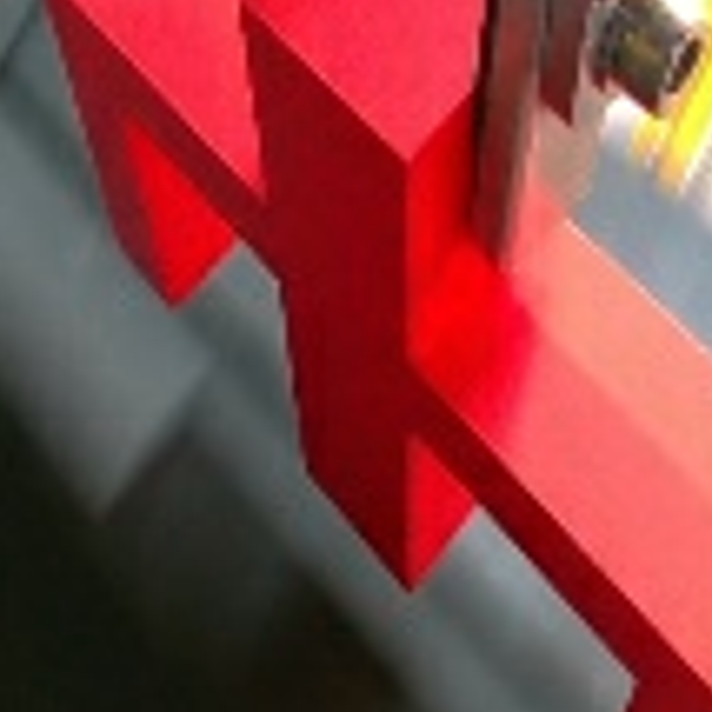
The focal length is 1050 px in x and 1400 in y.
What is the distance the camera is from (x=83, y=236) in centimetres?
43.5

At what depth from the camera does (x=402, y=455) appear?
171 mm

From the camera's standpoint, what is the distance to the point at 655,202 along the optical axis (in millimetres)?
471

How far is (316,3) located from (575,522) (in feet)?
0.20

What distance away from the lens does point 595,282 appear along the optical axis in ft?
0.50

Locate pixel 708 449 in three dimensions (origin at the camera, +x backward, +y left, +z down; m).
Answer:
(-0.143, -0.048, 0.010)

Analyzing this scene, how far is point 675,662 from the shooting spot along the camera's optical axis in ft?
0.43

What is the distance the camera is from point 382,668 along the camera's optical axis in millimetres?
216

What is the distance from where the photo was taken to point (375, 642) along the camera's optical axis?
0.727 feet

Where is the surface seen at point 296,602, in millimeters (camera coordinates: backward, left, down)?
(-228, 13, 40)

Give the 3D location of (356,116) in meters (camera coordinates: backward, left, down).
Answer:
(-0.127, 0.000, -0.022)

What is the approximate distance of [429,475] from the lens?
0.18 metres

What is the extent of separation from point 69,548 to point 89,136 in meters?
0.08

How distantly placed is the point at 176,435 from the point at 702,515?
0.14 meters

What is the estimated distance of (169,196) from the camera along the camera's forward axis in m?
0.21

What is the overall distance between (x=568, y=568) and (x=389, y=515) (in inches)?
2.01
